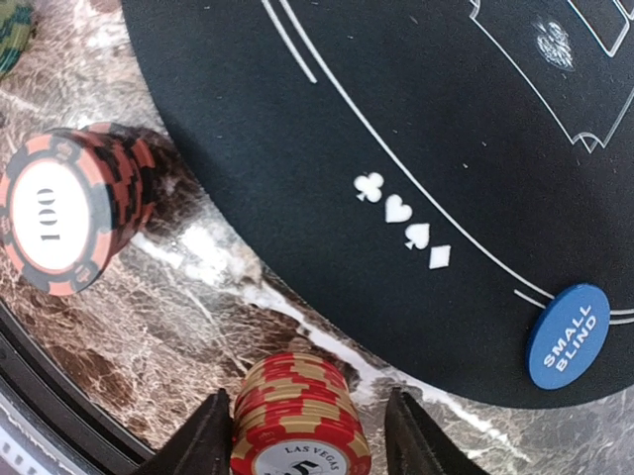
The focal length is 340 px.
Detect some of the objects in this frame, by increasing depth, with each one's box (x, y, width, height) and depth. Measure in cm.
1. black poker mat: [124, 0, 510, 408], 9.9 cm
2. blue small blind button: [527, 284, 83, 106], 10.7 cm

